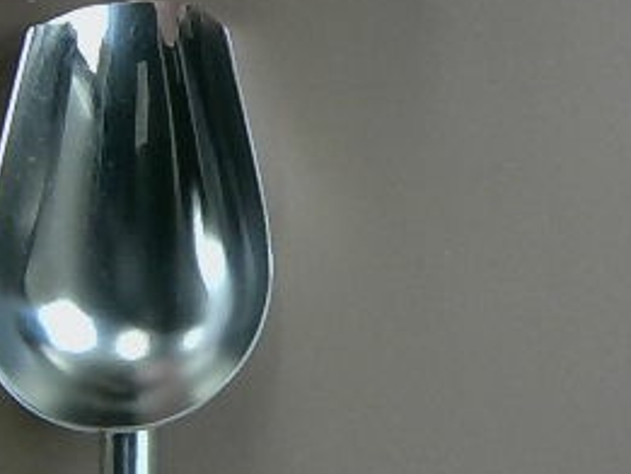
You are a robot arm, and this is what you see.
**Quick one: depth of the steel scoop seen at <124, 247>?**
393 mm

**How far is point <378, 366> located from the steel scoop seen at <124, 247>?**
101 mm

**the camera and point <242, 269> less than 200 mm apart? Write 1 for yes and 0 for no.**
0

**I want to know how far point <129, 460> is from the camera.**
381 mm

